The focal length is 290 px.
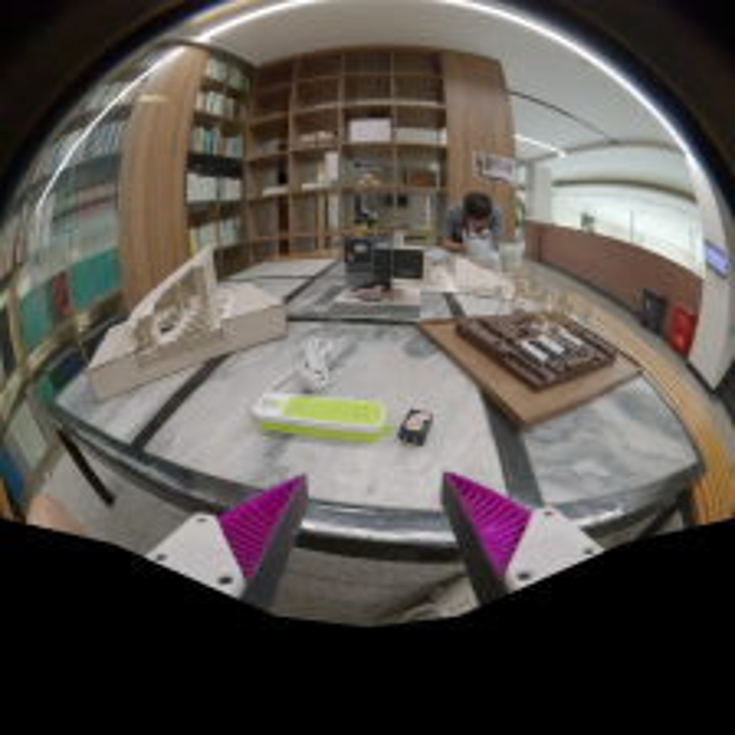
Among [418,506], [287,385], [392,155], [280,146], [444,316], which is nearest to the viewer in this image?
[418,506]

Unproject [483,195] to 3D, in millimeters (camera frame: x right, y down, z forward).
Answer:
(828, -1226, 1659)

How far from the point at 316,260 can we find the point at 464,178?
1.829 m

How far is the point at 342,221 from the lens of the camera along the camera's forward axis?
310.6 cm

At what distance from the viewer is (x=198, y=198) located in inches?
71.64

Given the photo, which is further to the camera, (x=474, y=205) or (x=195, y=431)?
(x=474, y=205)

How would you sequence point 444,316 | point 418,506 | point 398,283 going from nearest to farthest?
point 418,506 → point 444,316 → point 398,283

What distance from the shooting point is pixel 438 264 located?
1679 millimetres

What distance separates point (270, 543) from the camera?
3.47 inches

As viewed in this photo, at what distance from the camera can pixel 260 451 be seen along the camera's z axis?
1.229 ft

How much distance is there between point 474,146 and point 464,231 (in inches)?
53.90

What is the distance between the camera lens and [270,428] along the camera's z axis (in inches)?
16.13

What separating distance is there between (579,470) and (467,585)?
1.433ft

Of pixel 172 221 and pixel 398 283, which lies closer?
pixel 398 283

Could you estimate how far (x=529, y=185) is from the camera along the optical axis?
5.190m

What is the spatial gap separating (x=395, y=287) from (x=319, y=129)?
3004mm

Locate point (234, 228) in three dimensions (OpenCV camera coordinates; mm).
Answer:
(-1380, -1435, 2486)

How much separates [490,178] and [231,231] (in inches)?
105.83

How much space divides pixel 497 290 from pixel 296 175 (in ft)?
8.751

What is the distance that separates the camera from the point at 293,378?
1.773ft

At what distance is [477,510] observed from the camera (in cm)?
10.9

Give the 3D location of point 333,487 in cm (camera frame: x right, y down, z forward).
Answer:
(-4.3, 14.6, 32.6)

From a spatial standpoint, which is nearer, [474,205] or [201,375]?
[201,375]
